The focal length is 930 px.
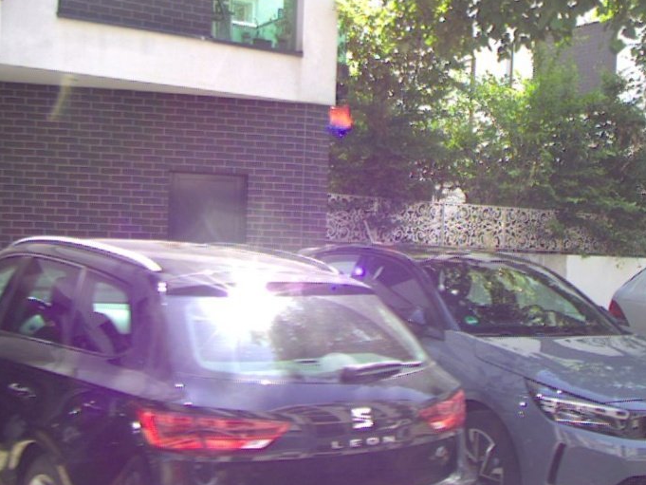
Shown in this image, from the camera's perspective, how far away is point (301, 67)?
11.7 meters

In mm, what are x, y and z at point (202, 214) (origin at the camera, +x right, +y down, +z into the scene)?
(-1513, -323, 11631)

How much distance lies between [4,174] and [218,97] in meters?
2.69

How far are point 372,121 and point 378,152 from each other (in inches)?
15.9

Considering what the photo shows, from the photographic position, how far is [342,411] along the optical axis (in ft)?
11.2

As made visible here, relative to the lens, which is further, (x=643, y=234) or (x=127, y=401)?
(x=643, y=234)

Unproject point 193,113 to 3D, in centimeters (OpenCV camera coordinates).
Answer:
(-160, -150, 1139)

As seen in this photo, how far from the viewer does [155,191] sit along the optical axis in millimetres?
11274

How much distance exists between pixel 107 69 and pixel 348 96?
437cm

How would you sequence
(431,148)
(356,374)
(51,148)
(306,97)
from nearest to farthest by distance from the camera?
(356,374)
(51,148)
(306,97)
(431,148)

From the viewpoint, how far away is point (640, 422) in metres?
4.86

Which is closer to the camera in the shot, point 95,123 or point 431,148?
point 95,123

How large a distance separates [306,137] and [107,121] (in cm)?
246

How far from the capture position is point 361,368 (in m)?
3.46

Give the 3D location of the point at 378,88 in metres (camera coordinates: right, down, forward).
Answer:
(0.73, -1.96, 12.53)

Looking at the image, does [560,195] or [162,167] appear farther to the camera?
[560,195]

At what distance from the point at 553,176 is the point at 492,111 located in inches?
55.9

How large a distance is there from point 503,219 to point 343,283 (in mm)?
11138

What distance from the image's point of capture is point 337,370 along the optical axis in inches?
136

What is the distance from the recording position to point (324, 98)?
11.9 meters

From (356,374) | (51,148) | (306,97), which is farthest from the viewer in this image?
(306,97)

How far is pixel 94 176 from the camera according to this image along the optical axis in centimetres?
1112

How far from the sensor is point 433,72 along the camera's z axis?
13.3 m
